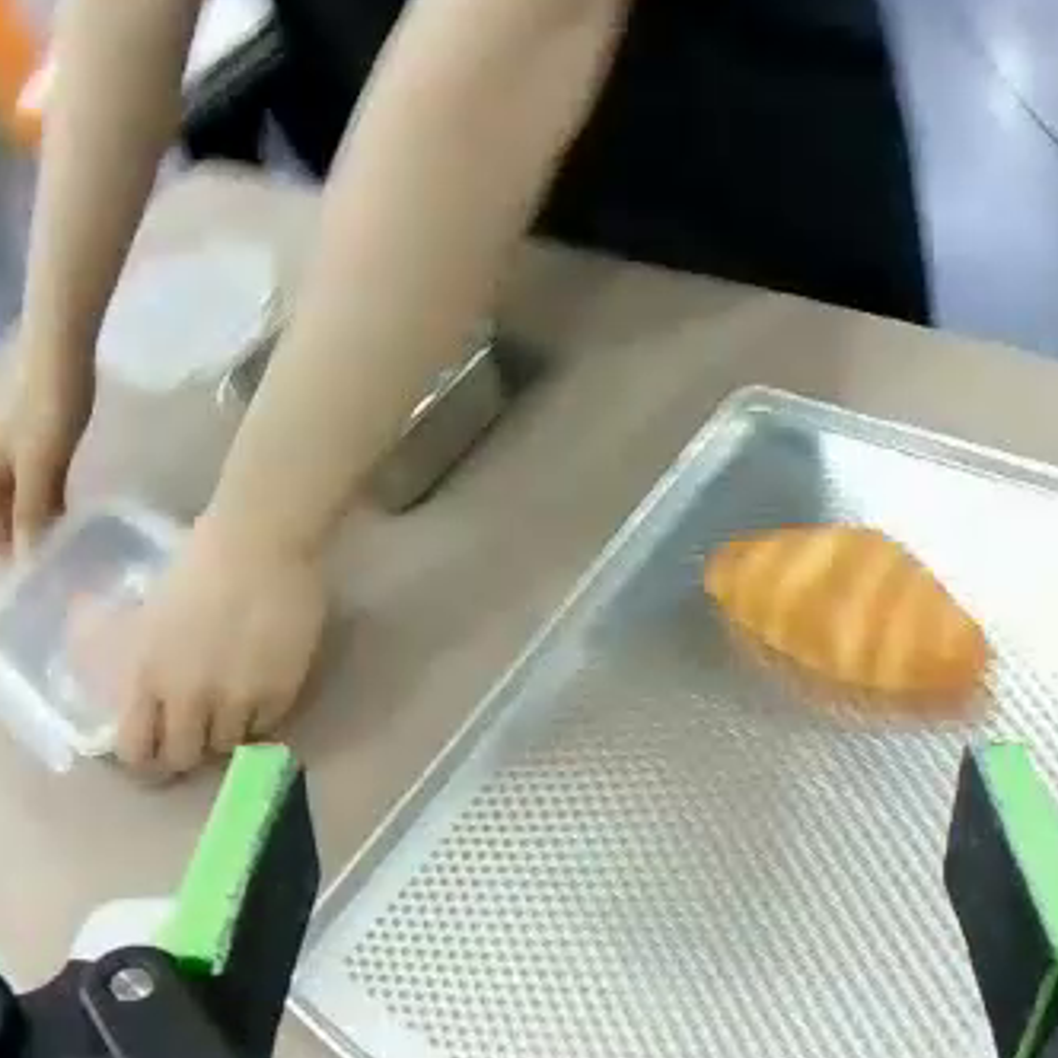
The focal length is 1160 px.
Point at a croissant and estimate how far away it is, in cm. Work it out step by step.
Position in the image: (852, 607)
Endpoints: (818, 677), (886, 540)
Apparent span = √((886 − 818)² + (677 − 540)²) = 153 px
True span ≈ 6.6 cm
Distance = focal length × true span / apparent span = 1160 × 6.6 / 153 = 50.0 cm
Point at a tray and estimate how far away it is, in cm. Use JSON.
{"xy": [664, 928], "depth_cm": 44.8}
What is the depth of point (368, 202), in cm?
50.6
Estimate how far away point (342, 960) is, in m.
0.482
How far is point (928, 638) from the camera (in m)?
0.466
